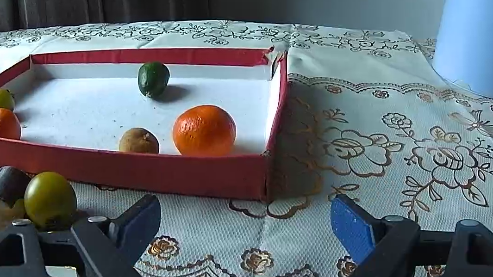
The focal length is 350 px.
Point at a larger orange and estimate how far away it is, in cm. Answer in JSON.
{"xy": [204, 130], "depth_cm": 22.7}
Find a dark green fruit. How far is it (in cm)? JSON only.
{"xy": [153, 79], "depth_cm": 32.5}
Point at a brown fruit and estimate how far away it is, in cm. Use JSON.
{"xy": [139, 140], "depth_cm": 22.9}
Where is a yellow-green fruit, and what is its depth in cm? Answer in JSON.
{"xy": [49, 198], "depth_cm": 17.4}
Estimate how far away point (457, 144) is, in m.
0.262
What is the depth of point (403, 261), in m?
0.070
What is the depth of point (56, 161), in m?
0.210
